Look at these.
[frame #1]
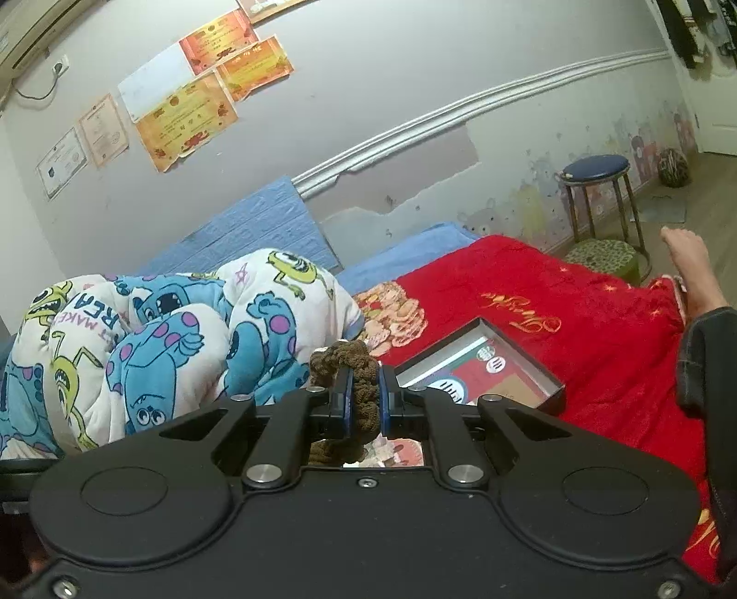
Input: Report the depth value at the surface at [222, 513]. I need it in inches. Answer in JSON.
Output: {"result_in": 1.7}
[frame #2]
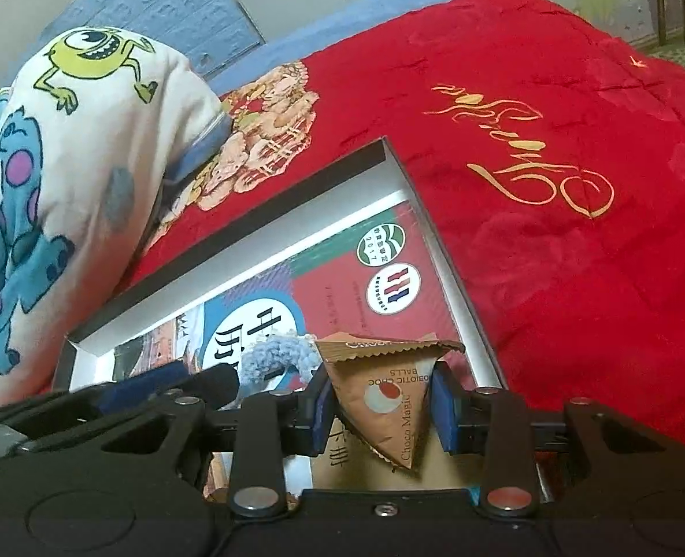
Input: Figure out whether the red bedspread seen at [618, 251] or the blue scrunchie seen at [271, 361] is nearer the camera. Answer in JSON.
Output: {"result": "red bedspread"}
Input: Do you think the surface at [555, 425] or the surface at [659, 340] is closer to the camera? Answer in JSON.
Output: {"result": "surface at [555, 425]"}
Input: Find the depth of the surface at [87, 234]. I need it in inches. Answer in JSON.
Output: {"result_in": 13.8}
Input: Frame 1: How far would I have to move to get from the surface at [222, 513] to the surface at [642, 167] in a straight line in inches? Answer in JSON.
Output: {"result_in": 91.5}
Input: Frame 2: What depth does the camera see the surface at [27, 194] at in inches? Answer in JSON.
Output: {"result_in": 12.2}
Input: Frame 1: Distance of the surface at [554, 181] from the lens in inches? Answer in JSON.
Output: {"result_in": 54.4}
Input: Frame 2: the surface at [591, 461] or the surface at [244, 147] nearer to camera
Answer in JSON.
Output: {"result": "surface at [591, 461]"}
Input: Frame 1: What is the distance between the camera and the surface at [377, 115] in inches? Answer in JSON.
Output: {"result_in": 46.5}
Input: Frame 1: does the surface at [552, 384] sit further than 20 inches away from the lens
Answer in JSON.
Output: {"result": false}
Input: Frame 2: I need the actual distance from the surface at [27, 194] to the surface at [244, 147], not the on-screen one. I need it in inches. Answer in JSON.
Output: {"result_in": 9.4}
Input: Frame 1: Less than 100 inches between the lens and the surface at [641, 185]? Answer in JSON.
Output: {"result": true}
